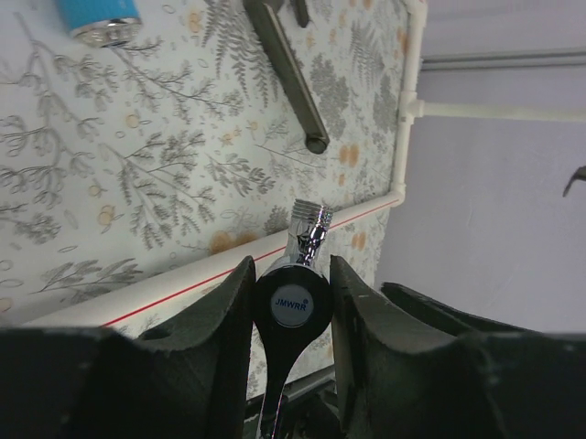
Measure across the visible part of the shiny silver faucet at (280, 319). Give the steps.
True size ~ 2.7 cm
Endpoints: (253, 319), (330, 319)
Apparent size = 330 - 253 = 77 px
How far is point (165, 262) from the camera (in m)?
0.290
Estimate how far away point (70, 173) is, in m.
0.217
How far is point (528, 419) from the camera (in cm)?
3.0
